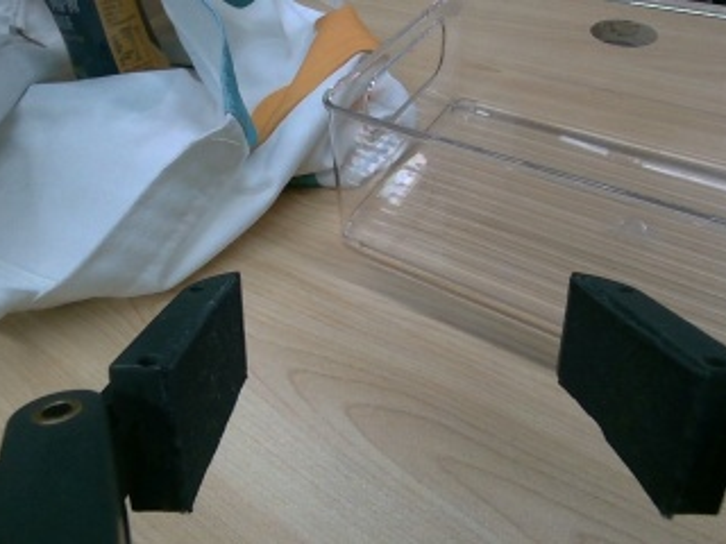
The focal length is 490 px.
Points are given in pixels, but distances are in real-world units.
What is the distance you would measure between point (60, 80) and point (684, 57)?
0.435 m

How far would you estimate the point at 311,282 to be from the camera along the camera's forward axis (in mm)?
236

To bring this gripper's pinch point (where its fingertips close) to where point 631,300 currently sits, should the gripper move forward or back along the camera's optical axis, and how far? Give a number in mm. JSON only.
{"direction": "back", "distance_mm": 27}

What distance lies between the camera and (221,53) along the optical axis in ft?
0.720

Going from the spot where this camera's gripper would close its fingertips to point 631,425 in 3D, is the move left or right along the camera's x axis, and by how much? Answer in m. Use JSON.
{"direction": "right", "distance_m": 0.036}

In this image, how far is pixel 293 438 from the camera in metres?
0.185

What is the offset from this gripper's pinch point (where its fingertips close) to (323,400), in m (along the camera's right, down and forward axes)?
(-0.024, 0.044, 0.082)

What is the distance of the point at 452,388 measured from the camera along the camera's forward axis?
0.641ft

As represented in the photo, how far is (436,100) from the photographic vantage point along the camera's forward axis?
1.007ft

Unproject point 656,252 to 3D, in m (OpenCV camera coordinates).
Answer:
(0.142, -0.009, 0.238)

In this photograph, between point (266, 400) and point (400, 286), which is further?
point (400, 286)

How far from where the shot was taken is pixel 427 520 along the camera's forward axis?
0.164 m

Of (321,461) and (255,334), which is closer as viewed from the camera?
(321,461)

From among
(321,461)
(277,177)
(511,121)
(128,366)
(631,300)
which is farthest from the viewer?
(511,121)

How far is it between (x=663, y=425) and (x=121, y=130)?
11.01 inches

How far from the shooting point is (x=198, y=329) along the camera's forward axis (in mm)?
77

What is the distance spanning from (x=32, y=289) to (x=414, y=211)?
17.9cm

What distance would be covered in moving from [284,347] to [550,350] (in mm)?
112

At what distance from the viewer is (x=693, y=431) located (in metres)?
0.069

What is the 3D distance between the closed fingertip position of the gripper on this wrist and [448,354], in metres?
0.101

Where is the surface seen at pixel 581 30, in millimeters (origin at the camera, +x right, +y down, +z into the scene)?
(176, -195, 396)

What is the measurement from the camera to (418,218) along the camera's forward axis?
0.258m

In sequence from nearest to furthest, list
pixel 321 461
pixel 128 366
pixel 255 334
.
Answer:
1. pixel 128 366
2. pixel 321 461
3. pixel 255 334

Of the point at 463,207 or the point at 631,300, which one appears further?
the point at 463,207

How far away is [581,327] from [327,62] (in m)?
0.214

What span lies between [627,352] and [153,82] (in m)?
0.279

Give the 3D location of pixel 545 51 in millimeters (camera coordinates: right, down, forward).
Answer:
(140, -169, 376)
